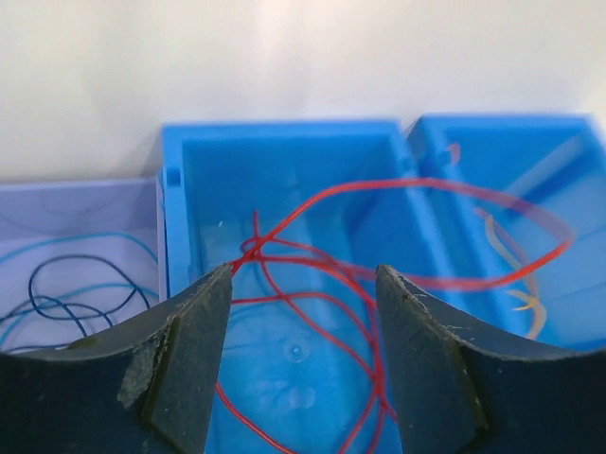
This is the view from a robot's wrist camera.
please estimate depth for the spot at pixel (x=489, y=292)
20.8 cm
is the spot at pixel (x=292, y=65) more distant from the lens than the spot at pixel (x=259, y=414)
No
For the spot at pixel (x=339, y=377) and the spot at pixel (x=342, y=26), whose distance to the camera is larger?
The spot at pixel (x=339, y=377)
Camera-to-spot at pixel (x=101, y=87) range?
18.1 cm
